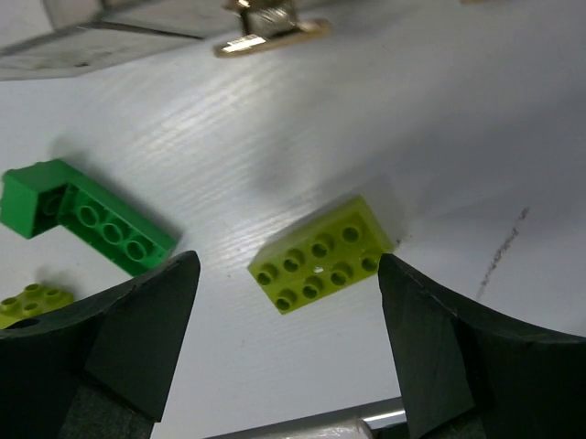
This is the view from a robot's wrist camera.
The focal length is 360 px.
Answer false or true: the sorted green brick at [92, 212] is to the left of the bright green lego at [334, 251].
True.

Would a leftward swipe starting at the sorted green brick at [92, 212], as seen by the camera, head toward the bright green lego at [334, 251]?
No.

